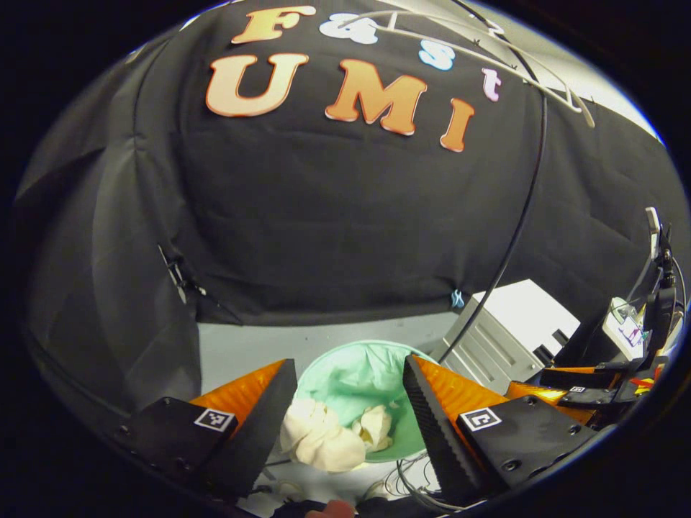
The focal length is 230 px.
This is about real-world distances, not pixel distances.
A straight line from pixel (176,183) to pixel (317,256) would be 624 mm long.
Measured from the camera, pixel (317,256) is 902 mm away.
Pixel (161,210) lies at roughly 569 mm from the camera.
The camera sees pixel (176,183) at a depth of 579 mm.
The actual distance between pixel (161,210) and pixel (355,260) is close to 787 mm.
